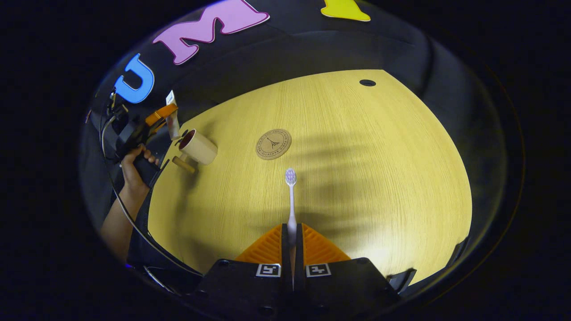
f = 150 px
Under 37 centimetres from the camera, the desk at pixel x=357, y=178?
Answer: yes
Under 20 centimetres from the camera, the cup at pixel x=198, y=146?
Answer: no
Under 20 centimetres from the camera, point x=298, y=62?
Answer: no
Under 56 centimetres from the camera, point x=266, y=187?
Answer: yes
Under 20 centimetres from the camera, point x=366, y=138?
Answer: no
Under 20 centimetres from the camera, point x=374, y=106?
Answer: no
